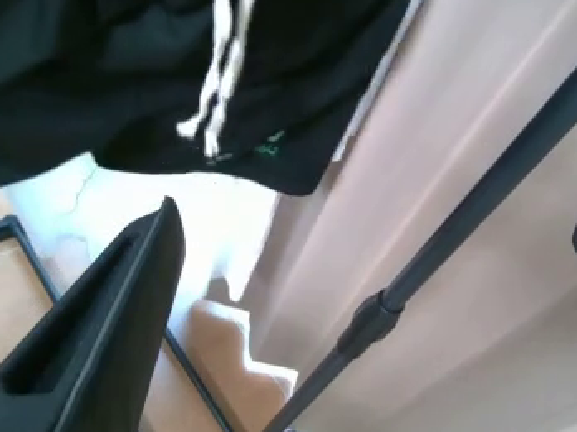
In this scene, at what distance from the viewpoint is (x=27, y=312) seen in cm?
121.6

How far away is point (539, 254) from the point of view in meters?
0.524

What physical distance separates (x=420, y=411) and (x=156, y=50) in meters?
0.674

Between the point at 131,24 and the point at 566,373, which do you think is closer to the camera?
the point at 131,24

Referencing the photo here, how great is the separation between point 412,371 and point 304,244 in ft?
0.861

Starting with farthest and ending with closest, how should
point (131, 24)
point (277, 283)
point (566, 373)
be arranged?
point (277, 283)
point (566, 373)
point (131, 24)

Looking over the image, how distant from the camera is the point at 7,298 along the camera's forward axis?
1219mm

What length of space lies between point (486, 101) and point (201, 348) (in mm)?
892

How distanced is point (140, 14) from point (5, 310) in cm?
103.5

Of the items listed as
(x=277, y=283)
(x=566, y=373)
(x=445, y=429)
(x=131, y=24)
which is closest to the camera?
(x=131, y=24)

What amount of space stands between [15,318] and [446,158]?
1005 millimetres

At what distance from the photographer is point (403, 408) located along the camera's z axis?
86.4 centimetres

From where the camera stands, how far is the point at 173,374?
46.61 inches

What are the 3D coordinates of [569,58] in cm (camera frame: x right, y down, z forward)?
(24.4, -13.7, 44.9)

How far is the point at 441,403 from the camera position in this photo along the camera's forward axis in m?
0.760

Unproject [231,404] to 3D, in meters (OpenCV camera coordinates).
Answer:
(-0.123, 0.416, 1.170)

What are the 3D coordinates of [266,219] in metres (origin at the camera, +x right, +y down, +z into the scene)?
(-0.028, 0.005, 0.743)

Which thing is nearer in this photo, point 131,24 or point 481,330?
point 131,24

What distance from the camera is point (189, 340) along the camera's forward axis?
1.235 m

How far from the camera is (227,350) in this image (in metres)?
1.244

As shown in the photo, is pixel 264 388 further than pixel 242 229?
Yes

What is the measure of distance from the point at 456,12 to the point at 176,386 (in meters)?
0.959

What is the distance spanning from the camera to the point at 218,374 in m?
1.202
